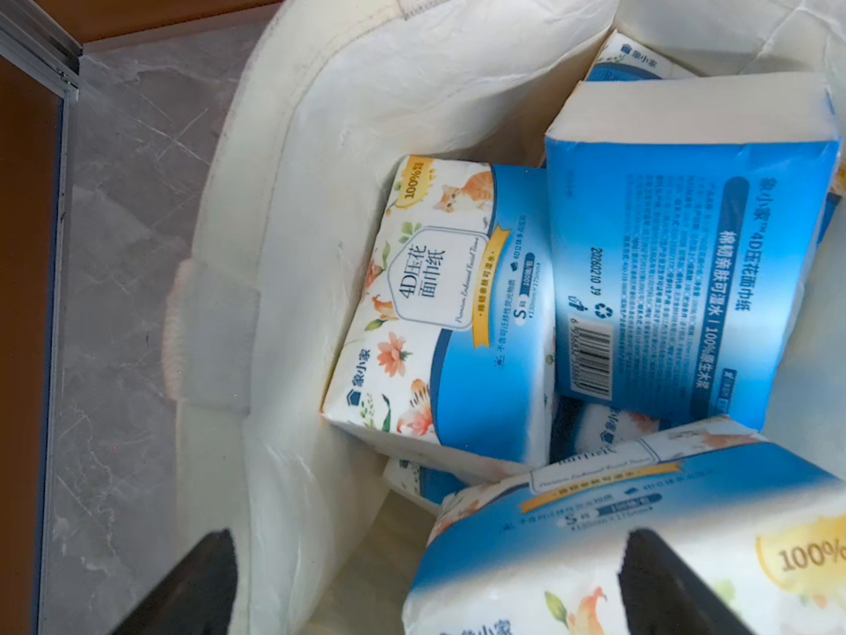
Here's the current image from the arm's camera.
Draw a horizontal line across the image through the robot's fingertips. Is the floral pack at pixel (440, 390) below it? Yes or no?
No.
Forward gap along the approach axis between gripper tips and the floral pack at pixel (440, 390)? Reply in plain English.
Projected onto the approach axis, the distance from the fingertips to the floral pack at pixel (440, 390) comes to 0.099 m.
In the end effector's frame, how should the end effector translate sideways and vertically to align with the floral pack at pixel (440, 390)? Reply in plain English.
To line the gripper up with the floral pack at pixel (440, 390) in its own frame, it should move 0.002 m right and 0.044 m down.
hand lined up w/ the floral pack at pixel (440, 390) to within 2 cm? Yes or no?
No
